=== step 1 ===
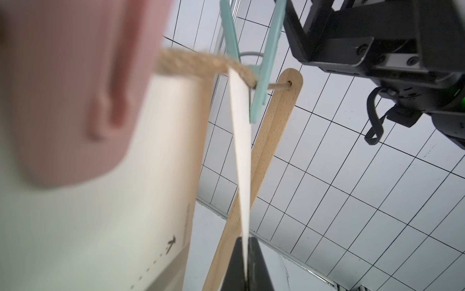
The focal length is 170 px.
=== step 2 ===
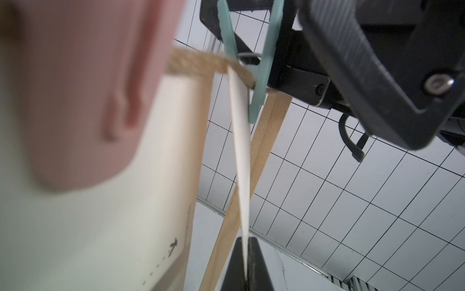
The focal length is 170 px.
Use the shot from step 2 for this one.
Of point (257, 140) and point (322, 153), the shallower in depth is point (257, 140).
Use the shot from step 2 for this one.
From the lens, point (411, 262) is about 48.1 cm away.
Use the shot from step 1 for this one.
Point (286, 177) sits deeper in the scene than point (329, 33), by 40.2 cm.
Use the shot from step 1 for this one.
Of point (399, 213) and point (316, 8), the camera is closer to point (316, 8).
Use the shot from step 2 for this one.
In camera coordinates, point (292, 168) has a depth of 54.6 cm.
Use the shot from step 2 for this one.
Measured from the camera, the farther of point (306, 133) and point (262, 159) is point (306, 133).
